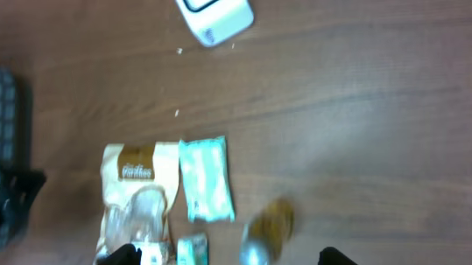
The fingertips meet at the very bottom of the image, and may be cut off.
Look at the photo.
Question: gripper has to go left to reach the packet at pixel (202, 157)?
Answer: yes

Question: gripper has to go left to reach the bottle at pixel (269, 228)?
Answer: no

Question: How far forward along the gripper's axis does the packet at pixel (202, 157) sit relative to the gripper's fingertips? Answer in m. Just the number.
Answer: 0.323

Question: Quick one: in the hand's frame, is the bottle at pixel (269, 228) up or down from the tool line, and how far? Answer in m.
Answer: down: 0.136

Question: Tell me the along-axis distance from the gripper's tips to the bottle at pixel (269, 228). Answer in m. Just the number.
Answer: 0.185

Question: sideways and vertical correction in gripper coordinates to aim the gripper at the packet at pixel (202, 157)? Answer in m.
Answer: left: 0.054, then down: 0.112

